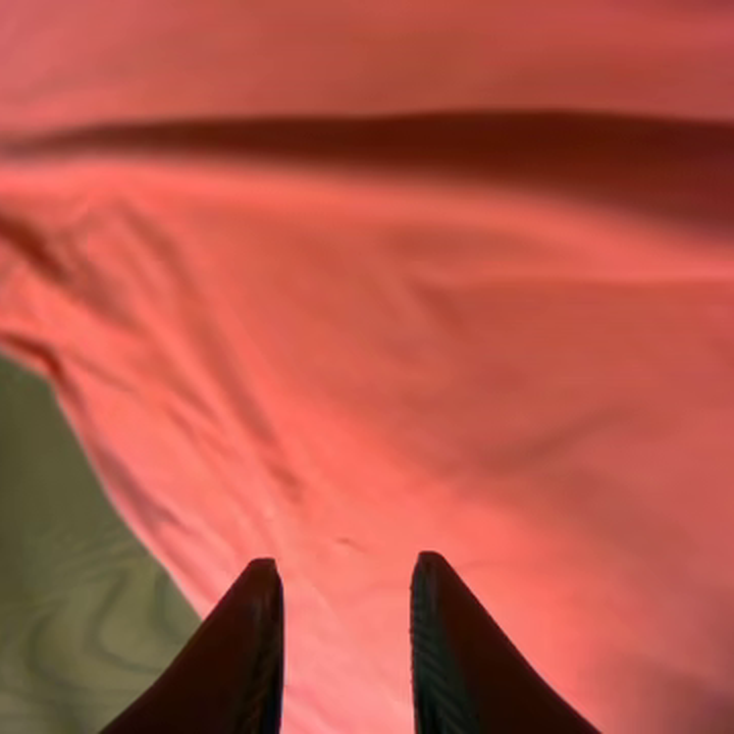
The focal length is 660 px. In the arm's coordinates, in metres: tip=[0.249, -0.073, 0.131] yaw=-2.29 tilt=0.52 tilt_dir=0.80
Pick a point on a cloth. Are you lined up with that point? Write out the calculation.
Cloth: at (514, 306)
Going straight down, the gripper lands at: (570, 318)
Error right in the image ≈ -0.018 m
Error up in the image ≈ 0.001 m
Image right, in the arm's axes = (cos(yaw), sin(yaw)) = (cos(-2.29), sin(-2.29)) = (-0.659, -0.752)
Image up, in the arm's axes = (-sin(yaw), cos(yaw)) = (0.752, -0.659)
Move = error right × image right + error up × image up = -0.018 × (-0.659, -0.752) + 0.001 × (0.752, -0.659) = (0.013, 0.013) m
Goal = tip + move = (0.249, -0.073) + (0.013, 0.013) = (0.262, -0.060) m
Length of the move = √(0.013² + 0.013²) = 0.018 m
Lined up (within 0.02 m)? 0.018 < 0.02, so yes
